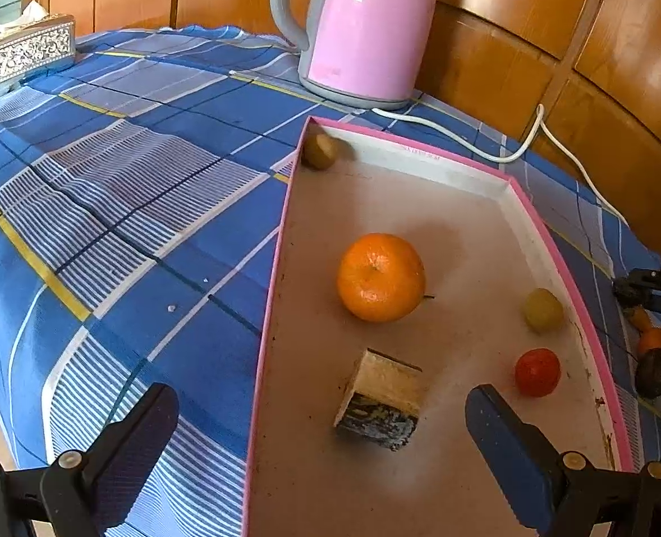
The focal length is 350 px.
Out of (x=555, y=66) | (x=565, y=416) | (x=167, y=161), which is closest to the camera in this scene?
(x=565, y=416)

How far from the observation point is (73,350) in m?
0.122

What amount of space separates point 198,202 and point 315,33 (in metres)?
0.261

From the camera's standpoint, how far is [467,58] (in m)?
0.430

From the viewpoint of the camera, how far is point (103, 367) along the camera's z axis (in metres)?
0.121

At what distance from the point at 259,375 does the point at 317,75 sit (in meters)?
0.354

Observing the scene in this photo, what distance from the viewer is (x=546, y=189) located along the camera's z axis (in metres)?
0.375

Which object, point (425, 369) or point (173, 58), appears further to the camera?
point (173, 58)

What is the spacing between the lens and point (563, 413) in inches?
6.01

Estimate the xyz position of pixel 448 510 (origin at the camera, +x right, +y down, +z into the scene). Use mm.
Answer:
(50, 99, 110)

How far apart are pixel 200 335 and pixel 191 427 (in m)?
0.041

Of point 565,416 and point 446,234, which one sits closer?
point 565,416

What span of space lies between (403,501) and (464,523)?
0.104 ft

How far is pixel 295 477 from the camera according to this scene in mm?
110

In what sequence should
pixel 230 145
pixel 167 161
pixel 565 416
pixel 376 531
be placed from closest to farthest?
pixel 376 531
pixel 565 416
pixel 167 161
pixel 230 145

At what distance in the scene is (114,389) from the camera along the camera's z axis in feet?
0.384

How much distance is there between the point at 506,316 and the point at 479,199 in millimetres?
128

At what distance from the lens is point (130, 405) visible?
11.5 cm

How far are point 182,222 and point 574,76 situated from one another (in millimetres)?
558

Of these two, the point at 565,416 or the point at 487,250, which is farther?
the point at 487,250

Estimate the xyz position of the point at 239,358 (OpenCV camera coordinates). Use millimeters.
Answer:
(-39, 38, 139)

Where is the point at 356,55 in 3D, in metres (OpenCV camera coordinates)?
(0.029, -0.232, 0.322)

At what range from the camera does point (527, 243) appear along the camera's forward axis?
0.241m
